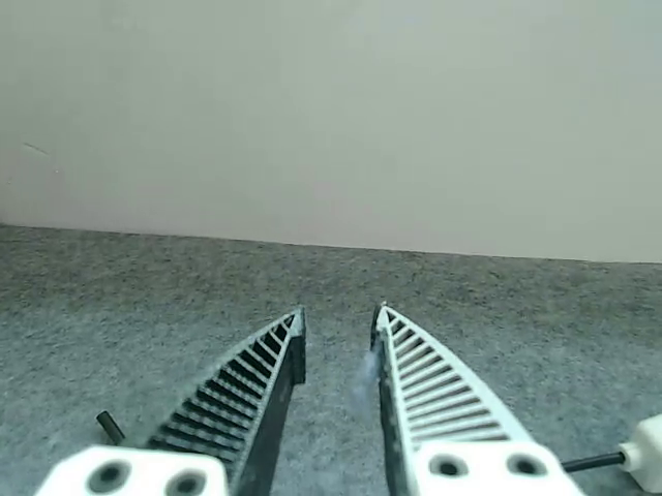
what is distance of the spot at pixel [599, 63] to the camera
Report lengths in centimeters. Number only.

30.1

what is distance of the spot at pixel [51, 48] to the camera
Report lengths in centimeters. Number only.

34.7

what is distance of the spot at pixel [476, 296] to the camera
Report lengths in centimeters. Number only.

32.4

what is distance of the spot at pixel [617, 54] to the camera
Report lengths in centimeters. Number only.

29.7

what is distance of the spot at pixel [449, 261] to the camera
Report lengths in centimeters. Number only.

36.5

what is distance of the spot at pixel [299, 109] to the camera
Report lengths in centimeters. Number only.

34.3

